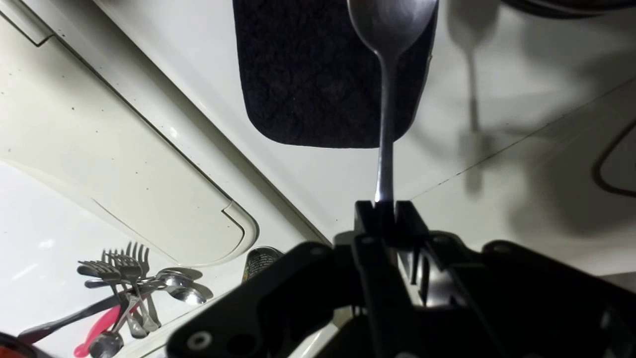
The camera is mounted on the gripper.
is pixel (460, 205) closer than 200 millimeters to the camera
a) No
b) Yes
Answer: a) No
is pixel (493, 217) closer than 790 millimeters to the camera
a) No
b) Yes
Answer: b) Yes
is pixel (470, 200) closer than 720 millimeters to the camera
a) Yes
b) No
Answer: a) Yes
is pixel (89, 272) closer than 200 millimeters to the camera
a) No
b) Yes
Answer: a) No
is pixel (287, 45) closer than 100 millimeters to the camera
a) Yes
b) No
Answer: b) No
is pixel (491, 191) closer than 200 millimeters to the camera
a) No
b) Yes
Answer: a) No
